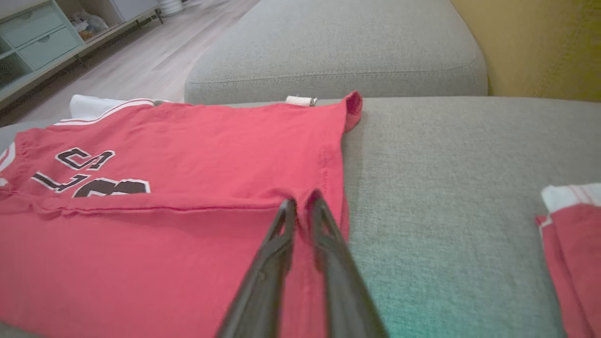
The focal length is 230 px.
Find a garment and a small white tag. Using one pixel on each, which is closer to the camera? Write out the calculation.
Garment: at (126, 259), depth ≈ 13.3 cm
Small white tag: at (293, 100), depth ≈ 23.9 cm
Depths: 13.3 < 23.9
Closer to the camera: garment
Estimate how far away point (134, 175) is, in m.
0.185
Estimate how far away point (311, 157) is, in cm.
16.2
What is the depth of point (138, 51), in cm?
183.0
